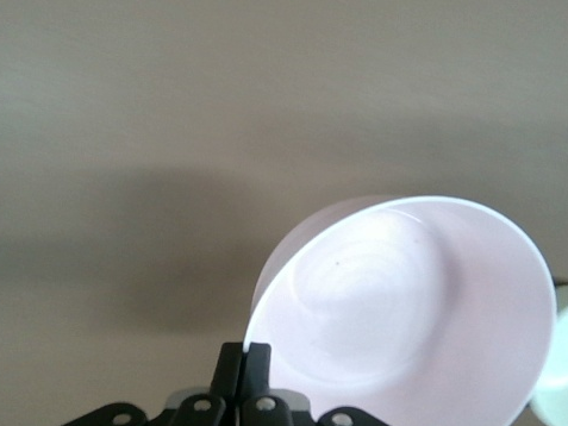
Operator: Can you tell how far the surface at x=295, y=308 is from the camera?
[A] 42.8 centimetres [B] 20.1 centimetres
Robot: B
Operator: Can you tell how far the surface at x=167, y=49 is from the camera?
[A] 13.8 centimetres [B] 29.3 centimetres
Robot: B
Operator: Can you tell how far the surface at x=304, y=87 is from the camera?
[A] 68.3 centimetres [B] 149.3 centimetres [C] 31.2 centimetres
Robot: C
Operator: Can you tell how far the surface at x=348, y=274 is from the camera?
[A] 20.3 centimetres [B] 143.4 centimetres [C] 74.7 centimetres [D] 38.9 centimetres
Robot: A
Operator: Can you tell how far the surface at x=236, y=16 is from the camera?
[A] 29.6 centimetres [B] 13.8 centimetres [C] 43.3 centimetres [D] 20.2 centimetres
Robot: A
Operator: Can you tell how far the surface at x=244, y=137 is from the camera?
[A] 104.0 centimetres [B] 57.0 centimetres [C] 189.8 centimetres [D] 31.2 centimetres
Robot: D
